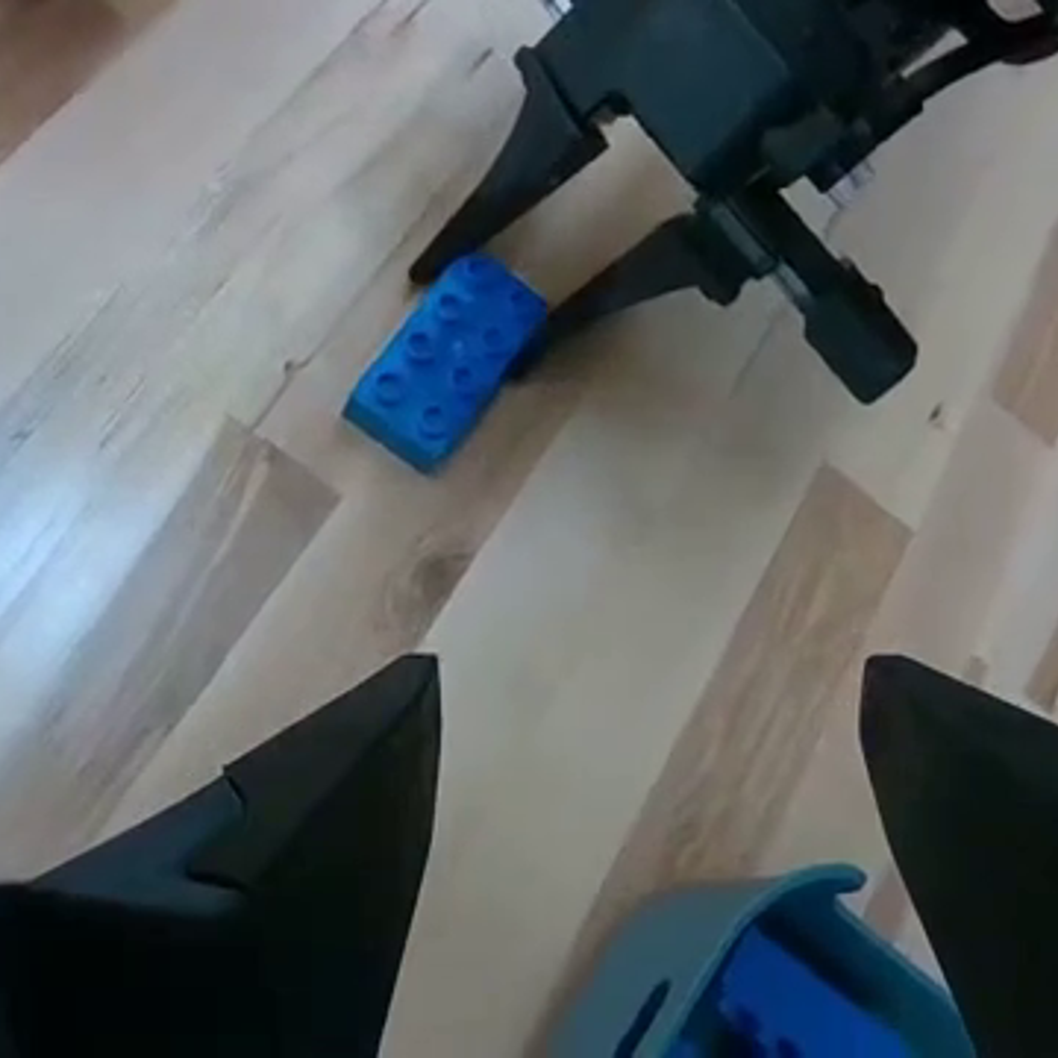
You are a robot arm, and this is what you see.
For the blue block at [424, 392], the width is 33 millimeters.
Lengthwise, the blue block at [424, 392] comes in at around 66 millimeters.
